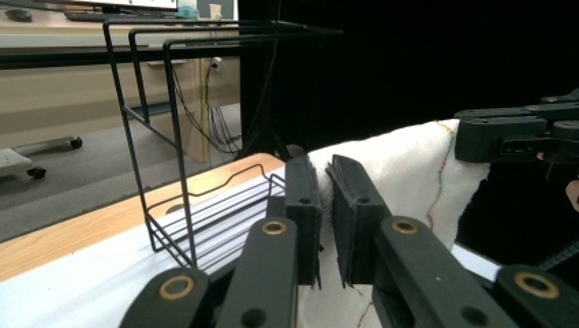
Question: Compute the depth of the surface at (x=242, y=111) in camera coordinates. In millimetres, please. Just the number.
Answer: 1489

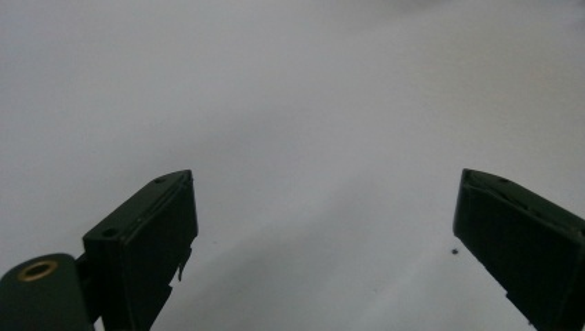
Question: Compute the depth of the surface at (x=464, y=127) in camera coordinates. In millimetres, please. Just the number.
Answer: 192

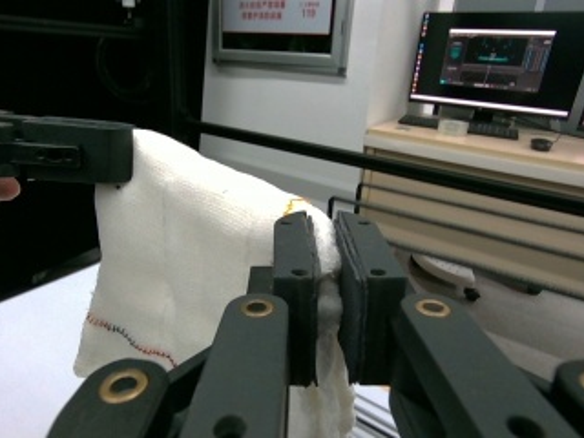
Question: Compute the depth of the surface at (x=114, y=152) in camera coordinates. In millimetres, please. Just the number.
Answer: 161

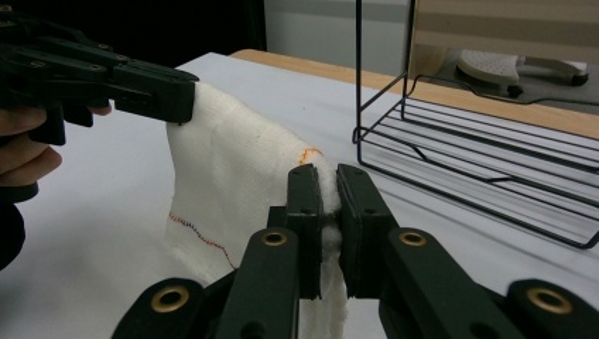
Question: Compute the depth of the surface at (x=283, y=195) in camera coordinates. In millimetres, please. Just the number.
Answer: 131

